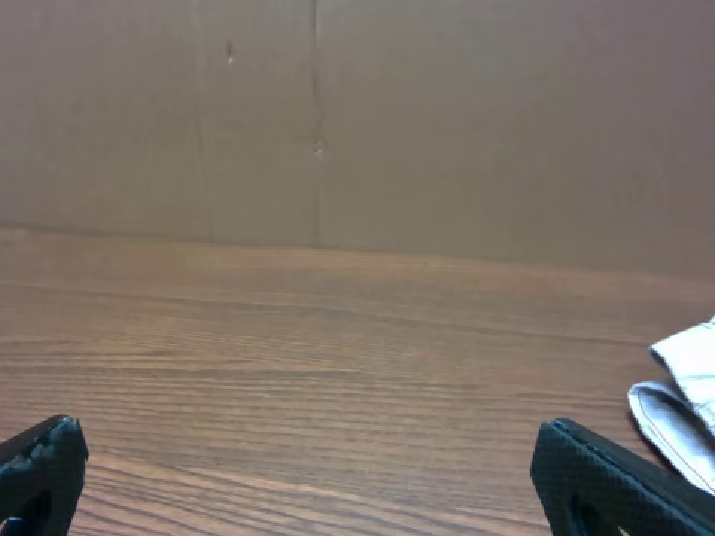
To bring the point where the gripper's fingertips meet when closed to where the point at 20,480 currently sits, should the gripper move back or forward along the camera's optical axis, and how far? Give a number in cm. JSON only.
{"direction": "back", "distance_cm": 2.5}

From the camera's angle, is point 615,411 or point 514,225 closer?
point 615,411

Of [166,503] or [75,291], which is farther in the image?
[75,291]

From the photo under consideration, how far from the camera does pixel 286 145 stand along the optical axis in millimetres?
588

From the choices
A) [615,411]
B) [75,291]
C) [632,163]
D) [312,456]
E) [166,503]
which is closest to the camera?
[166,503]

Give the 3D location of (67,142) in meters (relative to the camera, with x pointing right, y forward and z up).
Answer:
(-0.389, 0.609, 0.169)

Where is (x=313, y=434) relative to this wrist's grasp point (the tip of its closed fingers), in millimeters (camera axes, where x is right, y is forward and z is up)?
(-22, 250, -85)

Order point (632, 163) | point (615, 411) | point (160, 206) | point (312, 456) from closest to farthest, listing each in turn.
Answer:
point (312, 456) → point (615, 411) → point (632, 163) → point (160, 206)

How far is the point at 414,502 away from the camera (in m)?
0.30

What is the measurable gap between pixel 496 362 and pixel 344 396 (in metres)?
0.14

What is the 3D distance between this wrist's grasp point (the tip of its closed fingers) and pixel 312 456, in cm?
25.1

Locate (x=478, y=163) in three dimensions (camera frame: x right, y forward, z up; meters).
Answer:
(0.140, 0.579, 0.122)

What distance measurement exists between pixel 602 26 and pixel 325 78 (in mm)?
288

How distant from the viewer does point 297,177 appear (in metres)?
0.60

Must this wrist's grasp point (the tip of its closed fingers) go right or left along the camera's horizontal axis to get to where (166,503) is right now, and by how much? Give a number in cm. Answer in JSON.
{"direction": "left", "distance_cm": 10.7}

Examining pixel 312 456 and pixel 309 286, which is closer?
pixel 312 456

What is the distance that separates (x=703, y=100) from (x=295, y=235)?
0.47 m

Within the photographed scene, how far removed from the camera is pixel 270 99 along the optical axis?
22.23 inches

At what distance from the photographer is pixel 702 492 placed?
6.9 cm

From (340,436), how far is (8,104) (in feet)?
2.03

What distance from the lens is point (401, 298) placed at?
53.1 centimetres

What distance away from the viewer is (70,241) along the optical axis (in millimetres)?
635

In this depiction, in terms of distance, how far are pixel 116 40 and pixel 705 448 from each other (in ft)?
2.21

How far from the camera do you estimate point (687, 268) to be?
61.3 centimetres

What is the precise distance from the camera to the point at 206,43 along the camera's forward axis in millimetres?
542

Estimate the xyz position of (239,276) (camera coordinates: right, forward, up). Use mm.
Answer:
(-141, 564, -10)

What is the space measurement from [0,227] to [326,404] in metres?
0.62
